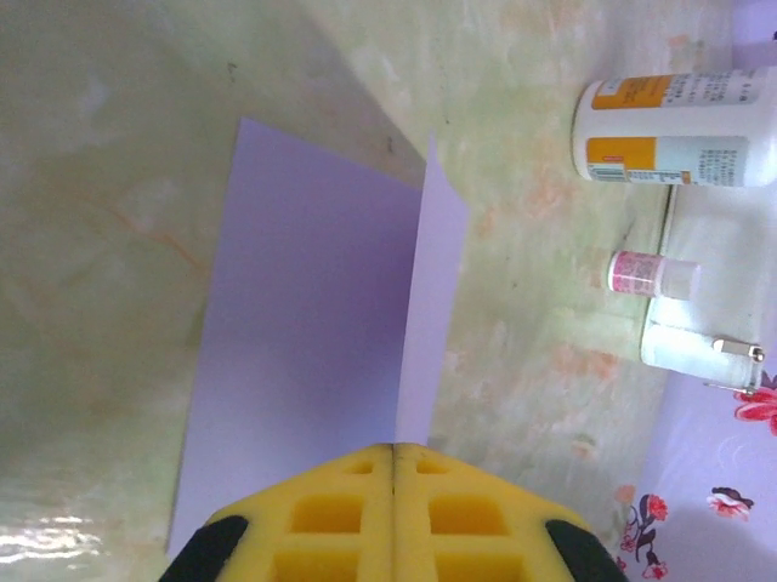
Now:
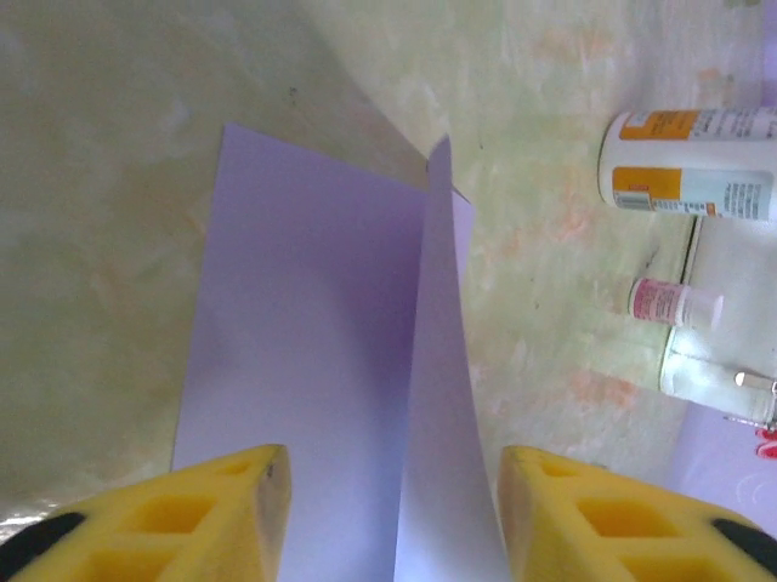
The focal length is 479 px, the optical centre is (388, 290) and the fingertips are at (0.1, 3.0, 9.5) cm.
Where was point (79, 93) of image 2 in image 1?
out of view
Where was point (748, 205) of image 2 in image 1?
[723, 172]
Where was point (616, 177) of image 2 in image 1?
[589, 148]
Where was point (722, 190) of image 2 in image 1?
[697, 158]
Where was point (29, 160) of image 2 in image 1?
out of view
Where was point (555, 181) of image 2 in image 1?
[527, 155]
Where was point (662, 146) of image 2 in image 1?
[635, 114]
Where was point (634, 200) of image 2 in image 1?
[609, 172]
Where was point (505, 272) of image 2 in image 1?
[480, 252]
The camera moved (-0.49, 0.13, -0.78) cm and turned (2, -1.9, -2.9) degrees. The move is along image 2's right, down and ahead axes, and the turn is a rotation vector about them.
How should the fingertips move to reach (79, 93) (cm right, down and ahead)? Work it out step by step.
Match in image 1: out of view, so can't triangulate
Depth by eye ≈ 8.1 cm
Right of the camera = (x - centre x) · depth / focal length = (79 - 388) · 8.1 / 479 = -5.2 cm
Down from the camera = (y - centre y) · depth / focal length = (93 - 290) · 8.1 / 479 = -3.3 cm
From the fingertips = (right, down, depth) - fingertips = (-5.2, -3.3, 8.1) - (0.1, 3.0, 9.5) = (-5.3, -6.3, -1.4) cm
Between the fingers? no
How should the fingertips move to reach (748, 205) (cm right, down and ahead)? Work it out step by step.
Match in image 1: (723, 172)
Lens distortion: small
Without the rotation = (723, 172) rotated by (-2, 1.9, 2.9) degrees = (750, 205)
Disparity in x = 750 - 748 = 2 px, too small to triangulate
Depth by eye ≈ 21.1 cm
Right of the camera ≈ 16.1 cm
Down from the camera ≈ -3.8 cm
From the fingertips = (right, down, depth) - fingertips = (16.1, -3.8, 21.1) - (0.1, 3.0, 9.5) = (16.0, -6.8, 11.6) cm
Between the fingers? no
